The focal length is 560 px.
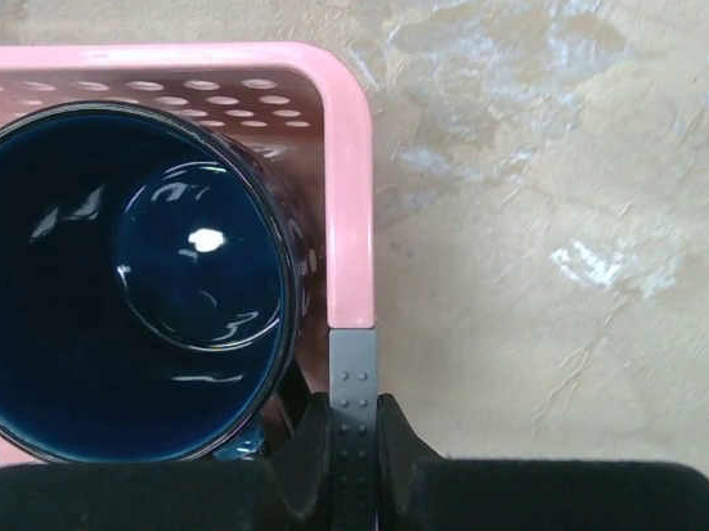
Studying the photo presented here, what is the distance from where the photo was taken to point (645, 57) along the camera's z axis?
0.639 ft

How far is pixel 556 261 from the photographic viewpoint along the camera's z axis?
0.20m

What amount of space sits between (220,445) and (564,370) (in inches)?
5.16

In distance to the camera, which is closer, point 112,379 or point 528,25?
point 112,379

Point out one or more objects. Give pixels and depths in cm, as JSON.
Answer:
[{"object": "blue mug", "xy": [107, 282], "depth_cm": 19.1}]

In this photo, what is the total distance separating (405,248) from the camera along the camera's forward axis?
0.21 m

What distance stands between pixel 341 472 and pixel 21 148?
0.11 m

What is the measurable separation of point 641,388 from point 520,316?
5.2 centimetres

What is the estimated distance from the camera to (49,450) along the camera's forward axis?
138mm

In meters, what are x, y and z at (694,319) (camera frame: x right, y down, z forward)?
(0.124, 0.020, 0.200)

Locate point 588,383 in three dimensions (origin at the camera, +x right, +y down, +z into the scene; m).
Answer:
(0.087, 0.044, 0.206)

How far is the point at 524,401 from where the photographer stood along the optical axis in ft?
0.69

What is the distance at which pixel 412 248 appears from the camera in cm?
20.8

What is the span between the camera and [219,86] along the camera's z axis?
0.15 metres

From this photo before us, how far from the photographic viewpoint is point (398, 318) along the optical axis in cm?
21.1

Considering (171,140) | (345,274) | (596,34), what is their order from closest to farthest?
1. (345,274)
2. (171,140)
3. (596,34)

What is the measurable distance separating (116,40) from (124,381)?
0.427 ft

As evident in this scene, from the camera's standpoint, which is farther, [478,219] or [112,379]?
[478,219]
